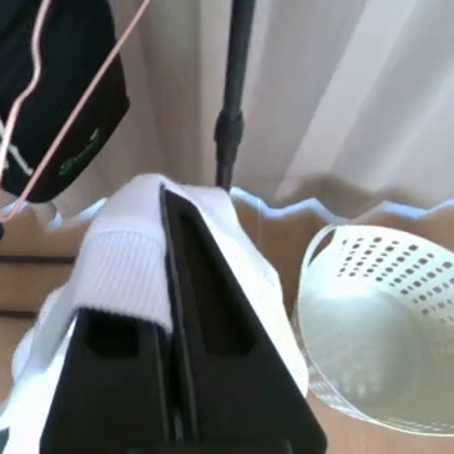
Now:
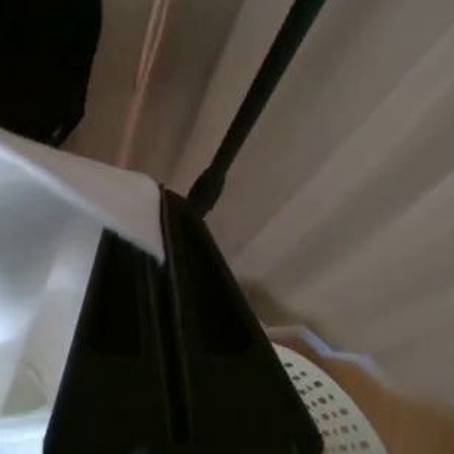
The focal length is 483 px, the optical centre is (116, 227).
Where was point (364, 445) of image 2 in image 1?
out of view
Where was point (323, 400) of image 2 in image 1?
[423, 260]
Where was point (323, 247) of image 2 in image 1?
[375, 116]
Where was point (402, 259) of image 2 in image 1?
out of view
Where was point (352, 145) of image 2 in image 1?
[367, 12]
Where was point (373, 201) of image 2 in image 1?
[410, 55]
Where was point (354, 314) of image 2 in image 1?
[432, 165]
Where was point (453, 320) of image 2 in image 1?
out of view
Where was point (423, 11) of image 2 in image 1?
out of view
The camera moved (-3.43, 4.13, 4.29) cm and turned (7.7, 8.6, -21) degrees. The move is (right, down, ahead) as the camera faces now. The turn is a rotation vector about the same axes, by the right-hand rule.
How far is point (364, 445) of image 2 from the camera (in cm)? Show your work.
Same point in image 1: out of view, so can't triangulate
Depth ≈ 97.6 cm
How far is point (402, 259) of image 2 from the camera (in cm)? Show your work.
Same point in image 1: out of view, so can't triangulate
Depth ≈ 92.4 cm
